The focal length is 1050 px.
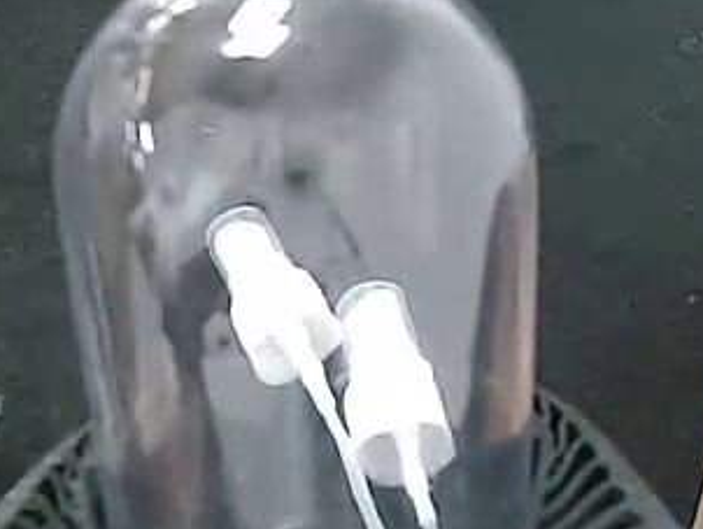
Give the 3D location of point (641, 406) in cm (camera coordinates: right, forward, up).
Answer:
(6.6, 23.8, -3.2)

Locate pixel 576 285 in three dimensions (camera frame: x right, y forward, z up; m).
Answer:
(0.055, 0.256, -0.005)

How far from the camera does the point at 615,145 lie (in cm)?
28.3

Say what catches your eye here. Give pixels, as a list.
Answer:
- upright uncapped bottle [301,101]

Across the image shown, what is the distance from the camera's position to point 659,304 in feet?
0.833

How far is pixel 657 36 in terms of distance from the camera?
309 mm

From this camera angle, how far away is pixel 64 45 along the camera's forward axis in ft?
0.948

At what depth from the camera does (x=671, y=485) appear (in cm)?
22.6

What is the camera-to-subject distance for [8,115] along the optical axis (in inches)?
10.77

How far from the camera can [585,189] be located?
0.897 ft

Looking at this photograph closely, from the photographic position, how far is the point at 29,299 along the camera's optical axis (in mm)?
244
